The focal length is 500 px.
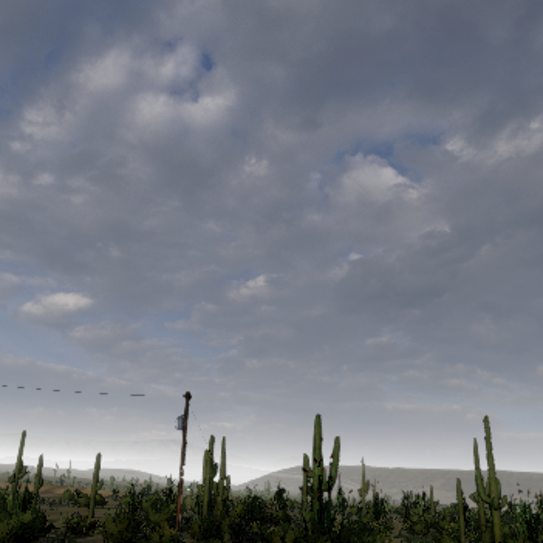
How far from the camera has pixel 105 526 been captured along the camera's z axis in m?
23.4

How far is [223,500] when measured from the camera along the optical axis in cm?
3635

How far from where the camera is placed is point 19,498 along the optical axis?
28999 millimetres

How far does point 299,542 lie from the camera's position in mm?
25210

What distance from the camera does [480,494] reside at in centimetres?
3824
